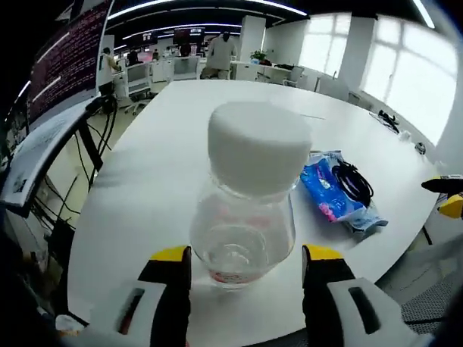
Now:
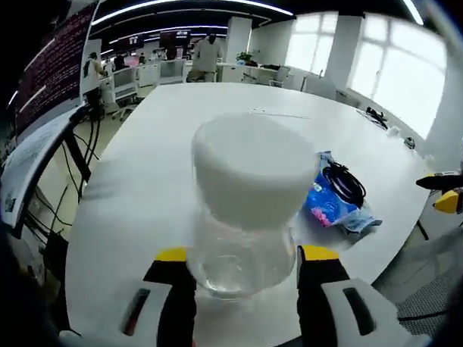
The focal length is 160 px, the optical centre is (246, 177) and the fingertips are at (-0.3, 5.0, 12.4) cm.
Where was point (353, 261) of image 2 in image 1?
[358, 260]
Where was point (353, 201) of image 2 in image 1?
[359, 199]
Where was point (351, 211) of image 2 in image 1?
[358, 209]
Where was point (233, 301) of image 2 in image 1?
[234, 290]
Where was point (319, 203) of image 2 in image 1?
[326, 199]
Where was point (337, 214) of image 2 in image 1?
[344, 210]
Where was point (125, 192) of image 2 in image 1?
[135, 182]
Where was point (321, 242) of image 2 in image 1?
[327, 238]
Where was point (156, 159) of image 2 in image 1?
[168, 151]
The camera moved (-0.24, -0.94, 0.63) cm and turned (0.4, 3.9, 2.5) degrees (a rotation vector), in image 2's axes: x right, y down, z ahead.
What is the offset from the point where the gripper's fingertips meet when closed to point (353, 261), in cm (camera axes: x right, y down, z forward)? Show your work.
Match in image 1: (358, 260)
Lens distortion: too large to triangulate
Depth ≈ 18.4 cm
Right of the camera ≈ 16.7 cm
Down from the camera ≈ 13.1 cm
From the fingertips = (right, down, depth) − fingertips = (16.7, 13.1, 18.4) − (-0.3, 5.0, 12.4) = (17.0, 8.1, 6.0) cm
Would closing now pinch that exact spot? no
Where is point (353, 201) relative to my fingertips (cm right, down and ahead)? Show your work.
Match in image 1: (359, 199)
Lens distortion: too large to triangulate
Depth ≈ 25.1 cm
Right of the camera ≈ 20.1 cm
Down from the camera ≈ 4.6 cm
From the fingertips = (right, down, depth) − fingertips = (20.1, 4.6, 25.1) − (-0.3, 5.0, 12.4) = (20.4, -0.4, 12.7) cm
Would closing now pinch that exact spot? no
